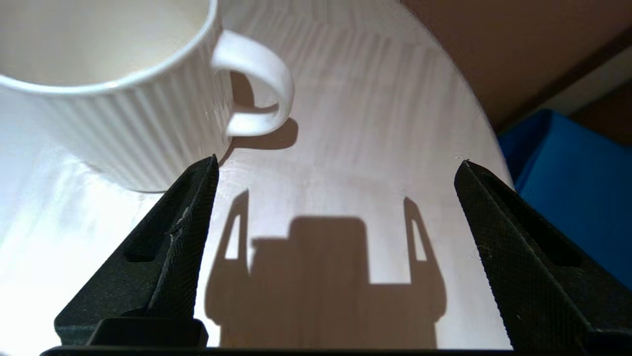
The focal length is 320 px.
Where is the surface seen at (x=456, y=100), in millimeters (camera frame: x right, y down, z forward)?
(111, -61, 247)

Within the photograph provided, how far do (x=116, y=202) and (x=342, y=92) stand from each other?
0.540 feet

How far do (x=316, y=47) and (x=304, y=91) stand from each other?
0.046 meters

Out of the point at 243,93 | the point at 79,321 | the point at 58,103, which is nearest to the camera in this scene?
the point at 79,321

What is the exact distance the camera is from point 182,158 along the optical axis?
15.8cm

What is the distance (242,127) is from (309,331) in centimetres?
11.6

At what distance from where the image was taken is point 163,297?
0.068 metres

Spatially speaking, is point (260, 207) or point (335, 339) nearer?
point (335, 339)

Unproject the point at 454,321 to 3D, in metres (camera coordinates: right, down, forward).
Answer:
(0.079, 0.081, 0.178)

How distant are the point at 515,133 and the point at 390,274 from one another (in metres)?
0.419

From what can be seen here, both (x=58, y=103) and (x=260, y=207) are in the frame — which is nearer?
(x=58, y=103)

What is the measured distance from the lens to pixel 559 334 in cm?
6.8

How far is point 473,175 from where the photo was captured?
0.347ft

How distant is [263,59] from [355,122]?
0.342 ft

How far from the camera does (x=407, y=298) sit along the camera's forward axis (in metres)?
0.180

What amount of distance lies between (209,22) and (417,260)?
165mm

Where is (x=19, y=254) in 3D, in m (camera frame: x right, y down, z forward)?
(-0.151, 0.039, 0.160)

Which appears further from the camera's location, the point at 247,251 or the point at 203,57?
the point at 247,251

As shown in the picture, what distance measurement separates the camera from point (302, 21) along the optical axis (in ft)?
0.854

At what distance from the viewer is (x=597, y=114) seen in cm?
46.8

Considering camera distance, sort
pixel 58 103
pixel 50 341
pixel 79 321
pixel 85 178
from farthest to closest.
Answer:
1. pixel 85 178
2. pixel 50 341
3. pixel 58 103
4. pixel 79 321

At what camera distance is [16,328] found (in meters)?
0.148

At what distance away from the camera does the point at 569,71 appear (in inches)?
17.68
